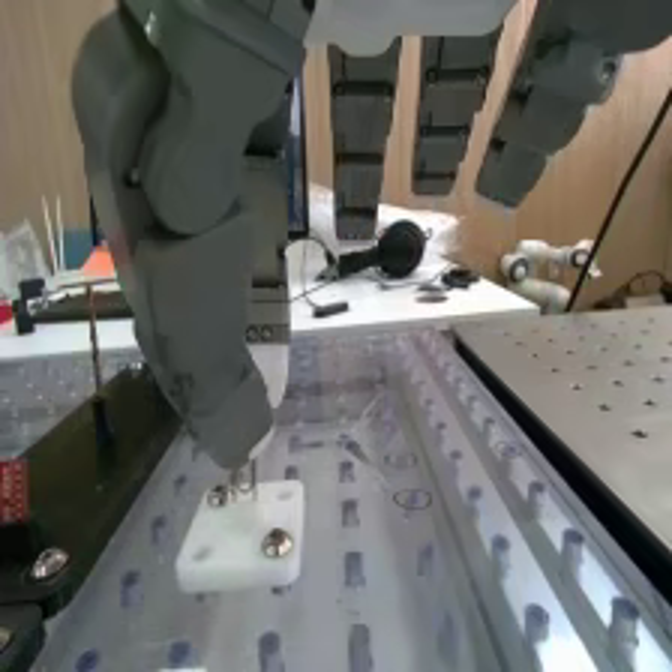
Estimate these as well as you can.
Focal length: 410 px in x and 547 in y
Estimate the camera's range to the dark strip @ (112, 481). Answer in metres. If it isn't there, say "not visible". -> 0.172m
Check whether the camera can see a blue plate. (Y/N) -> N
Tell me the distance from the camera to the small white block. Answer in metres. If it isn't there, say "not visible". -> 0.131m
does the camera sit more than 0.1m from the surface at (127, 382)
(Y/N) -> Y
